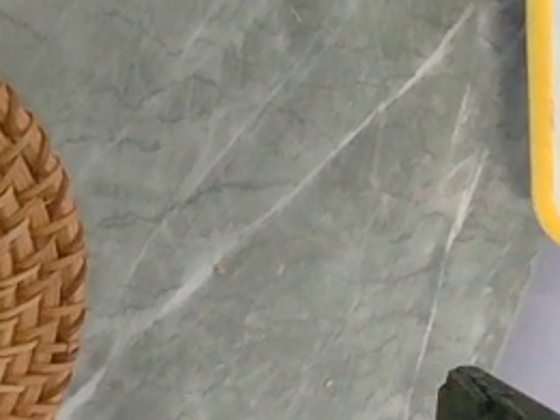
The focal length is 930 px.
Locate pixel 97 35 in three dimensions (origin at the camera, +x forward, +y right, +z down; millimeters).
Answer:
(171, -34, -32)

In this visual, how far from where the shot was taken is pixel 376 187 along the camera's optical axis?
0.25m

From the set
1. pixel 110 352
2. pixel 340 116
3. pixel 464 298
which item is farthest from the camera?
pixel 464 298

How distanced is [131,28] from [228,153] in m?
0.04

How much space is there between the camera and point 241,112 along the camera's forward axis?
0.20 metres

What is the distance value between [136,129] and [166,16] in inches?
0.89

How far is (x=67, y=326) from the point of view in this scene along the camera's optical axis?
0.582ft

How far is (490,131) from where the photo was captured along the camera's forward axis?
28.3cm

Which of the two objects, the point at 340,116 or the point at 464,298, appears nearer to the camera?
the point at 340,116

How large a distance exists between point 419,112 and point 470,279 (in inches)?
2.74

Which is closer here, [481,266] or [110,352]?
[110,352]

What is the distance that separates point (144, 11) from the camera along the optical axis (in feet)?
0.58

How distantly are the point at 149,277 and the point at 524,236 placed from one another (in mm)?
164

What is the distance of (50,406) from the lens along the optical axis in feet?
0.58

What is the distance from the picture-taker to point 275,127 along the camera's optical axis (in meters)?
0.21

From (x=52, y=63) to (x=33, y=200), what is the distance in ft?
0.08

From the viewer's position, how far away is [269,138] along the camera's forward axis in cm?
21.3

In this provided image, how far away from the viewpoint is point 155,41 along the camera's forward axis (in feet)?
0.60

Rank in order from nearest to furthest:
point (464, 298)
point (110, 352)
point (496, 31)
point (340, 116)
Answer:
point (110, 352)
point (340, 116)
point (496, 31)
point (464, 298)

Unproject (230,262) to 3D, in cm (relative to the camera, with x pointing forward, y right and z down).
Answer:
(21.4, -1.2, 1.2)

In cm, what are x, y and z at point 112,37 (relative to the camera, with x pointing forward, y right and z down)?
(17.4, -3.2, -3.2)

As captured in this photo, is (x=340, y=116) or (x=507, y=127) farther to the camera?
(x=507, y=127)

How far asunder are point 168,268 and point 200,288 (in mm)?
12
